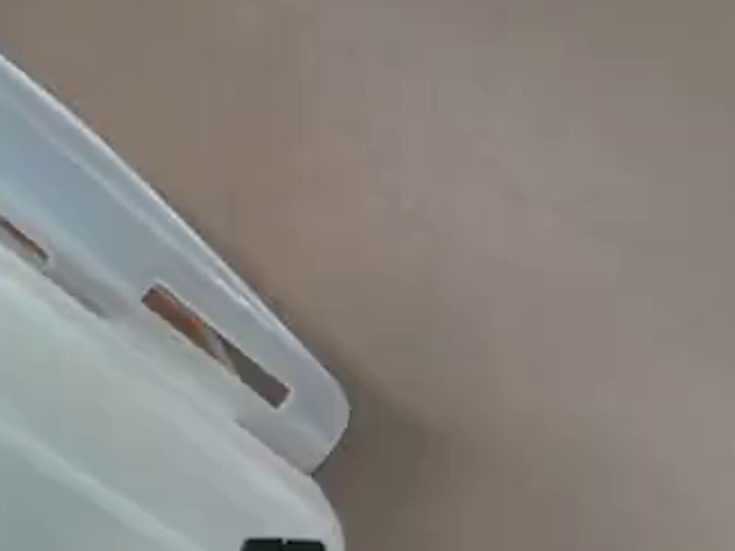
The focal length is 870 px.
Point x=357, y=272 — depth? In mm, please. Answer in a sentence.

Relative to the camera, point x=357, y=272 sits at a depth of 296 millimeters.

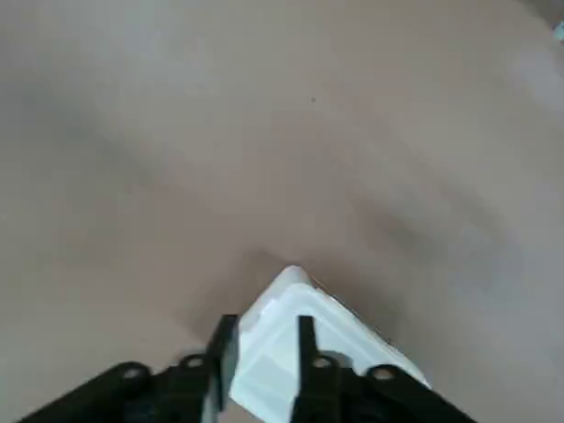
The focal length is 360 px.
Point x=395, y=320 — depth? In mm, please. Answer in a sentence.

Relative to the camera, point x=395, y=320 sits at a depth of 512 millimeters.

